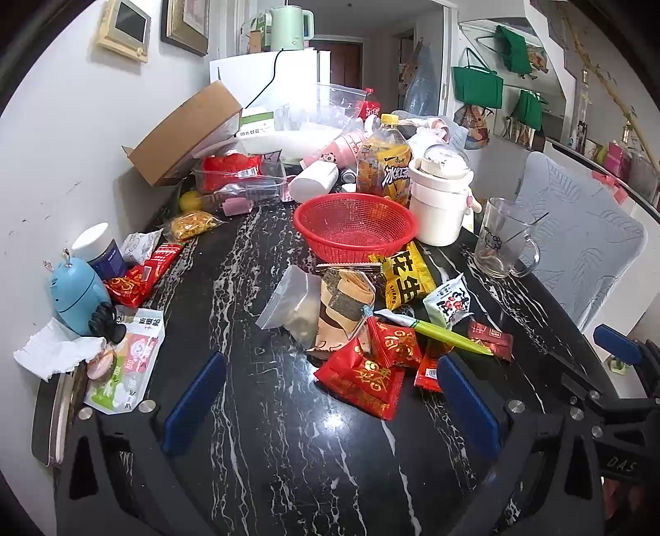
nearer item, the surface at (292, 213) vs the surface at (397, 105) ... The surface at (292, 213).
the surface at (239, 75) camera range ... 728 mm.
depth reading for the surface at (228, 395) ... 211 mm.
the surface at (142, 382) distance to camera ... 204 mm.
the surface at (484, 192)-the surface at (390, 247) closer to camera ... The surface at (390, 247).
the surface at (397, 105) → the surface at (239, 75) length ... 2407 mm.
